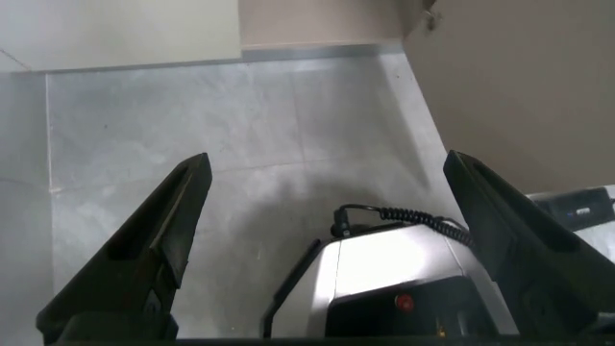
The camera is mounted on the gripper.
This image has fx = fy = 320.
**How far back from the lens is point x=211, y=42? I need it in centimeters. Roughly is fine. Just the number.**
62

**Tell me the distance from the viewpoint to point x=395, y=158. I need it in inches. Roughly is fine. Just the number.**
32

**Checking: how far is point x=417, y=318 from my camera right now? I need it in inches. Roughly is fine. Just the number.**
20

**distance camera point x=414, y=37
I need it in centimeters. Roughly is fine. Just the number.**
70

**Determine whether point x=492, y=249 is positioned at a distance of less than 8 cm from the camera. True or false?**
false

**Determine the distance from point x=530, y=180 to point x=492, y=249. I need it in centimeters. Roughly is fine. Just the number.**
54

